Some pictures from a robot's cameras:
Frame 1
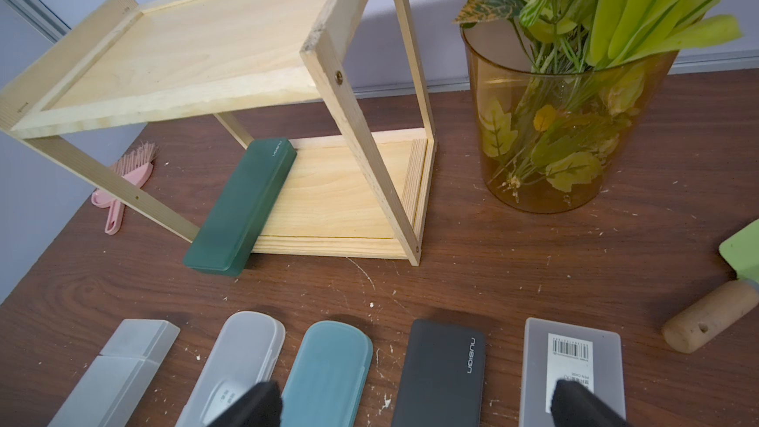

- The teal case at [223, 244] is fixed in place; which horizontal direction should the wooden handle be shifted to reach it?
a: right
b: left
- b: left
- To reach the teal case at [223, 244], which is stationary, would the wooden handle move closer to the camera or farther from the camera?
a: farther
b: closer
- a: farther
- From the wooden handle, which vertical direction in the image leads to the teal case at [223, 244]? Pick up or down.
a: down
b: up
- b: up
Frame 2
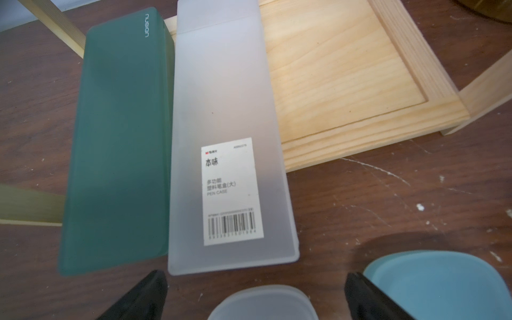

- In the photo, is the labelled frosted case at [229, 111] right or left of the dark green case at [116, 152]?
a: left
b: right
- b: right
